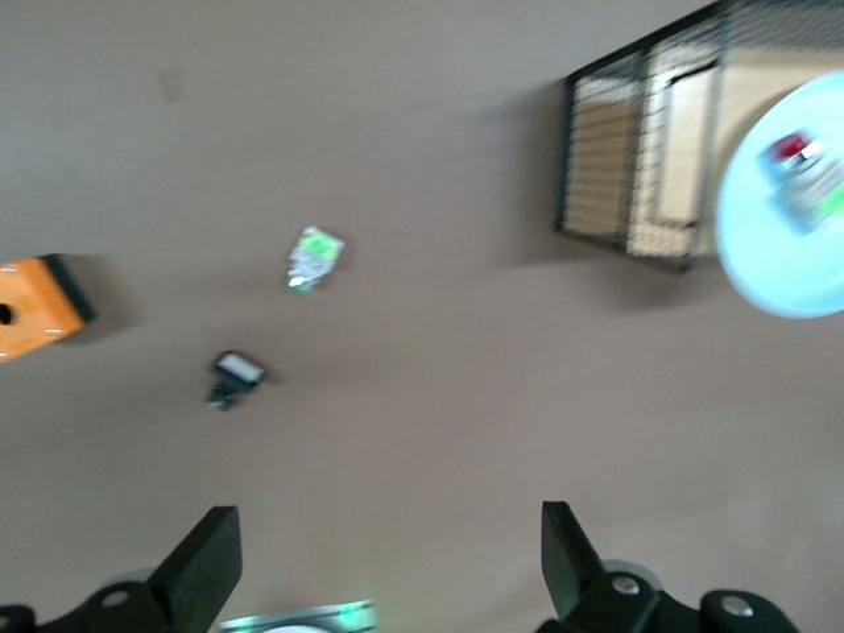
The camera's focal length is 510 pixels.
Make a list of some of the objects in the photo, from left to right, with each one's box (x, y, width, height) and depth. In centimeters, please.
1. orange box: [0, 255, 95, 108]; 46.8 cm
2. small black plastic object: [206, 351, 60, 60]; 53.9 cm
3. black wire crate: [555, 0, 289, 273]; 37.9 cm
4. light blue plate: [716, 71, 128, 247]; 41.6 cm
5. clear plastic bottle: [770, 132, 74, 97]; 37.9 cm

